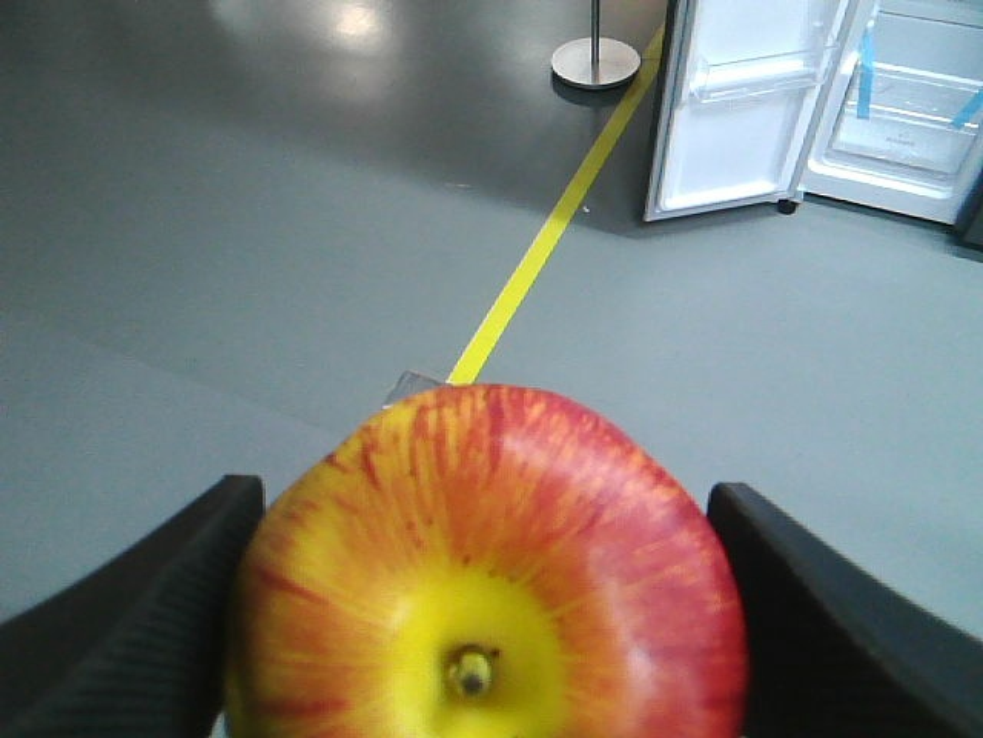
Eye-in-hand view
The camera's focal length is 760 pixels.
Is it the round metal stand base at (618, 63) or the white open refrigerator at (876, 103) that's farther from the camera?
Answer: The round metal stand base
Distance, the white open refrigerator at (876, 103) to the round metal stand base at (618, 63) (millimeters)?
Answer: ~837 millimeters
